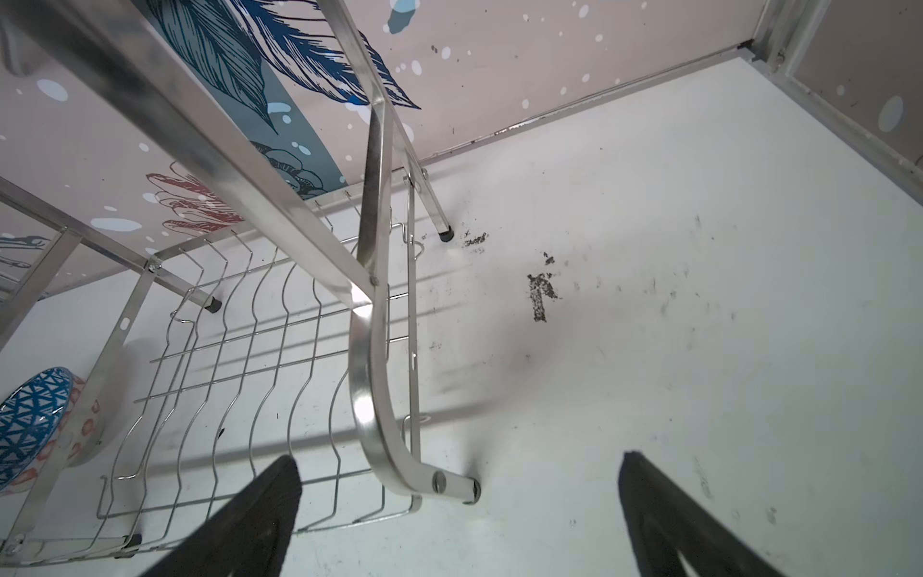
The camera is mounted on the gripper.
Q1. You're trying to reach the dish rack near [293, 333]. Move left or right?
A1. Left.

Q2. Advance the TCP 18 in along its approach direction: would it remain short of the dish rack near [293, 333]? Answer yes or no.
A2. No.

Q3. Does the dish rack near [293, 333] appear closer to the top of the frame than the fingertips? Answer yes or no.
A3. Yes.

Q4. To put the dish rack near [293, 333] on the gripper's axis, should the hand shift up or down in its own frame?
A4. Down.

